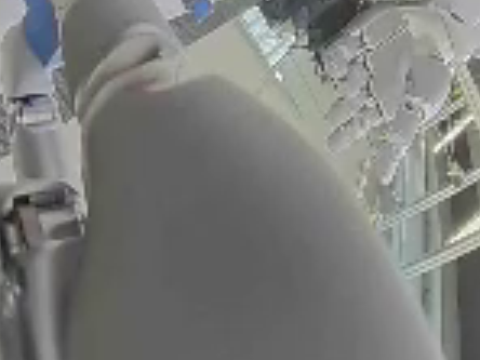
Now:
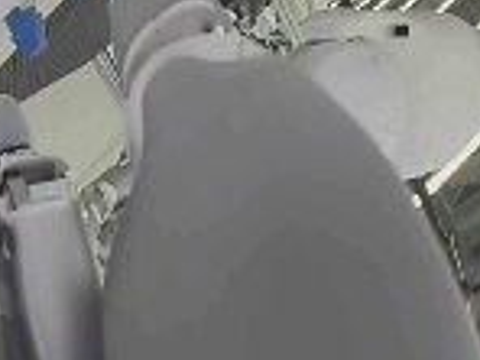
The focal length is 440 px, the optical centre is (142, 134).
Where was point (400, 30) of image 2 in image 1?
out of view
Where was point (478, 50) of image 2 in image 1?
out of view
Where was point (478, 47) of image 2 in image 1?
out of view
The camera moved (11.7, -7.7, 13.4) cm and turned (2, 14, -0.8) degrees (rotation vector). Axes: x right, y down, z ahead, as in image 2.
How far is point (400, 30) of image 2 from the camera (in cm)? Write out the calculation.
In image 1: out of view, so can't triangulate
Depth by eye ≈ 26.3 cm
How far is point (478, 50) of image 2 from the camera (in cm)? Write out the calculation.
In image 1: out of view, so can't triangulate
Depth by eye ≈ 29.2 cm
